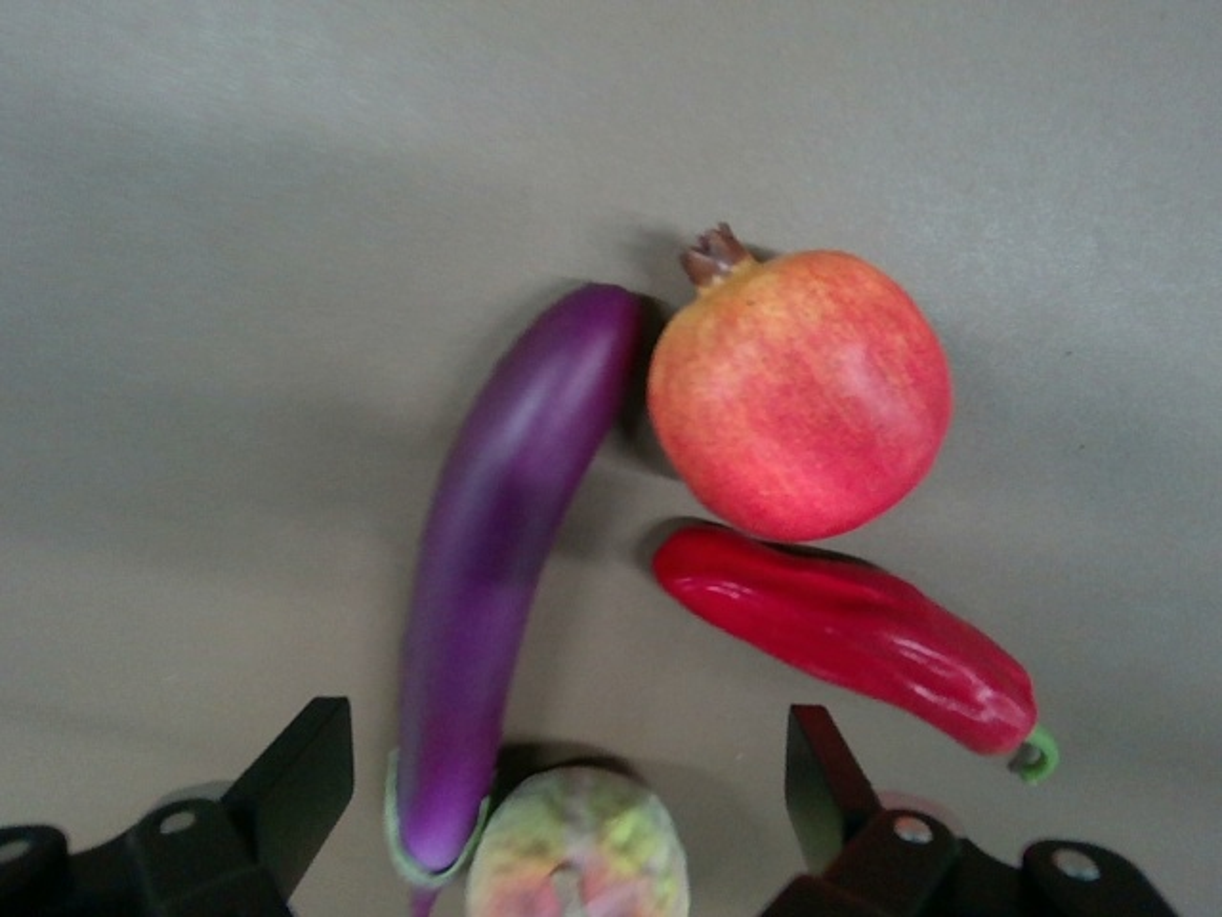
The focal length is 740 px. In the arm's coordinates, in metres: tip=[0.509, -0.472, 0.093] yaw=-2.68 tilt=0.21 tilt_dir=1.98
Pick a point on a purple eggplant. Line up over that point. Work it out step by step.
Purple eggplant: at (501, 574)
Going straight down, the gripper lands at: (590, 560)
Offset right in the picture: about -0.025 m
Offset up in the picture: about 0.012 m
Picture right, in the arm's axes = (cos(yaw), sin(yaw)) = (cos(-2.68), sin(-2.68)) = (-0.895, -0.445)
Picture up, in the arm's axes = (-sin(yaw), cos(yaw)) = (0.445, -0.895)
Move = offset right * picture right + offset up * picture up = -0.025 * (-0.895, -0.445) + 0.012 * (0.445, -0.895) = (0.028, 0.000) m
Target = tip + move = (0.509, -0.472) + (0.028, 0.000) = (0.537, -0.472) m
Distance to move = sqrt(0.028^2 + 0.000^2) = 0.028 m
Already lined up (within 0.02 m)? 0.028 >= 0.02, so no
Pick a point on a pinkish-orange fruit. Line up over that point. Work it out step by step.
Pinkish-orange fruit: at (577, 849)
Going straight down, the gripper lands at: (590, 560)
Offset right in the picture: about -0.005 m
Offset up in the picture: about -0.079 m
Picture right, in the arm's axes = (cos(yaw), sin(yaw)) = (cos(-2.68), sin(-2.68)) = (-0.895, -0.445)
Picture up, in the arm's axes = (-sin(yaw), cos(yaw)) = (0.445, -0.895)
Move = offset right * picture right + offset up * picture up = -0.005 * (-0.895, -0.445) + (-0.079) * (0.445, -0.895) = (-0.031, 0.073) m
Target = tip + move = (0.509, -0.472) + (-0.031, 0.073) = (0.478, -0.399) m
Distance to move = sqrt((-0.031)^2 + 0.073^2) = 0.079 m
Already lined up (within 0.02 m)? 0.079 >= 0.02, so no
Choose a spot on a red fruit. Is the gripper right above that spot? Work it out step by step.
Red fruit: at (797, 390)
Going straight down, the gripper lands at: (590, 560)
Offset right in the picture: about 0.053 m
Offset up in the picture: about 0.073 m
Picture right, in the arm's axes = (cos(yaw), sin(yaw)) = (cos(-2.68), sin(-2.68)) = (-0.895, -0.445)
Picture up, in the arm's axes = (-sin(yaw), cos(yaw)) = (0.445, -0.895)
Move = offset right * picture right + offset up * picture up = 0.053 * (-0.895, -0.445) + 0.073 * (0.445, -0.895) = (-0.015, -0.089) m
Target = tip + move = (0.509, -0.472) + (-0.015, -0.089) = (0.494, -0.561) m
Distance to move = sqrt((-0.015)^2 + (-0.089)^2) = 0.090 m
Lined up (within 0.02 m)? 0.090 >= 0.02, so no
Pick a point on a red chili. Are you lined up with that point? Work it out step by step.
Red chili: at (850, 635)
Going straight down, the gripper lands at: (590, 560)
Offset right in the picture: about 0.082 m
Offset up in the picture: about -0.013 m
Picture right, in the arm's axes = (cos(yaw), sin(yaw)) = (cos(-2.68), sin(-2.68)) = (-0.895, -0.445)
Picture up, in the arm's axes = (-sin(yaw), cos(yaw)) = (0.445, -0.895)
Move = offset right * picture right + offset up * picture up = 0.082 * (-0.895, -0.445) + (-0.013) * (0.445, -0.895) = (-0.079, -0.025) m
Target = tip + move = (0.509, -0.472) + (-0.079, -0.025) = (0.430, -0.497) m
Distance to move = sqrt((-0.079)^2 + (-0.025)^2) = 0.083 m
Lined up (within 0.02 m)? 0.083 >= 0.02, so no
